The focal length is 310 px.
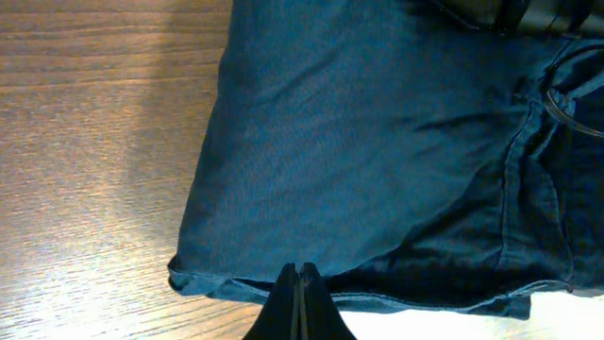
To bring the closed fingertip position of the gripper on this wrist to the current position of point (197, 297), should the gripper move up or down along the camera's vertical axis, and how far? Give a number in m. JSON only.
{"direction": "down", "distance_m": 0.048}

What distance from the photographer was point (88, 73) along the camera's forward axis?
152 millimetres

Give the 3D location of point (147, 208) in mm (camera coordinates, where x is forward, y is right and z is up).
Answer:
(175, -89, -22)

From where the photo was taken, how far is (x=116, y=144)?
0.534ft

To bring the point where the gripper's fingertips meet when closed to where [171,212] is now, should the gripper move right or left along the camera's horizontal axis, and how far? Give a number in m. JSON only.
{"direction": "left", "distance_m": 0.076}

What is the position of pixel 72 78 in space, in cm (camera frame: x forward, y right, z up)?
(15.1, -11.5, 4.6)

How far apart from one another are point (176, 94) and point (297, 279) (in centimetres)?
12.6

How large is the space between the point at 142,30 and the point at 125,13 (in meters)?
0.010

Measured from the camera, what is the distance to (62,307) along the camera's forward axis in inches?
7.11

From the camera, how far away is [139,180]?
0.170 meters

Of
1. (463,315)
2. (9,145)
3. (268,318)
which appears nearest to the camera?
(268,318)

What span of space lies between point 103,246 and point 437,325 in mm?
246

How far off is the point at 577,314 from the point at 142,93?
38.7 cm

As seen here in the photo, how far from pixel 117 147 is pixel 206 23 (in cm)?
8.1

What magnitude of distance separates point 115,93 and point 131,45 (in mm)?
25

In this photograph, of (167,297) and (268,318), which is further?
(167,297)

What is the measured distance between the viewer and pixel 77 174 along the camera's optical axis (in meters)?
0.163

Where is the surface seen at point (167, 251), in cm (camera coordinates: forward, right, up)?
(18.4, -8.2, -4.9)

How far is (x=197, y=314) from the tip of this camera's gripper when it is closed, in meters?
0.138

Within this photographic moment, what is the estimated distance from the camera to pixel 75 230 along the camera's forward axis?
0.559 feet

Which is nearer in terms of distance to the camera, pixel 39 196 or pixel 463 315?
pixel 39 196

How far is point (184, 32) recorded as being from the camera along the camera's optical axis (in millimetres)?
155

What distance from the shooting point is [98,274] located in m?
0.179

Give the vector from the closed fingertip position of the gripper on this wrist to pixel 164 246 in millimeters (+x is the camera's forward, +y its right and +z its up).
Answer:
(88, -82, -12)

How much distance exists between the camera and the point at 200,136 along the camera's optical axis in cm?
17.0

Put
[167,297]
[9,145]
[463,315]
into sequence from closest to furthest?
[9,145] → [167,297] → [463,315]

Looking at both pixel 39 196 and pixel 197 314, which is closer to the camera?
pixel 39 196
